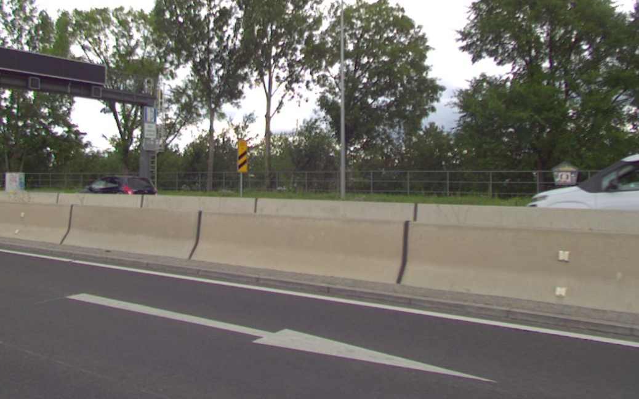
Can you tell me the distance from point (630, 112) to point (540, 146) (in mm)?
8131

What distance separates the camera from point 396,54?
3109cm

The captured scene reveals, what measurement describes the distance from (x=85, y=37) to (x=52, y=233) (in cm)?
3304

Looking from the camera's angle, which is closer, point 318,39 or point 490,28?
point 490,28

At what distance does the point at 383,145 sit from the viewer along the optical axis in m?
37.1

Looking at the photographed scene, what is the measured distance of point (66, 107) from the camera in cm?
5370

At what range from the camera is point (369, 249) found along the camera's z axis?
7658mm

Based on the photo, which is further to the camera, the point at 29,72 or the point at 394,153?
the point at 394,153

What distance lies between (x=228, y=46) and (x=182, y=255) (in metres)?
32.3

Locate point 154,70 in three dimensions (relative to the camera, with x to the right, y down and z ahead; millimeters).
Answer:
(-11531, -8779, 41740)

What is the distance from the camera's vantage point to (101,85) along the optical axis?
98.3ft

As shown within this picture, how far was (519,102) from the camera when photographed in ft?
97.5

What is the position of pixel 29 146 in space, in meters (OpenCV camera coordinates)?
(-25.63, -4.51, 52.15)

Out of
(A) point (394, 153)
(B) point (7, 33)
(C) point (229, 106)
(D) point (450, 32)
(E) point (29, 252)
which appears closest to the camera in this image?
(E) point (29, 252)

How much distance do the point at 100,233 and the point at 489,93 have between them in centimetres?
2360

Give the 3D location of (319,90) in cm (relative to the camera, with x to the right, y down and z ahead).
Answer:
(-6, -651, 3732)

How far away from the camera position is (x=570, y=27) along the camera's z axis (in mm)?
26977

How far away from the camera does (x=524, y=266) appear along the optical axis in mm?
6693

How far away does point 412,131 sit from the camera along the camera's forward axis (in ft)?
113

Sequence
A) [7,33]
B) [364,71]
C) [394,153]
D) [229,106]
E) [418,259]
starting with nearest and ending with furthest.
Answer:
[418,259] < [364,71] < [394,153] < [229,106] < [7,33]

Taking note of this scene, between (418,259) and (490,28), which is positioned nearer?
(418,259)

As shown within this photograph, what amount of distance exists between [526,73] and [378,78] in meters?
7.32

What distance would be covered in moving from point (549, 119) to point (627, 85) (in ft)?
11.5
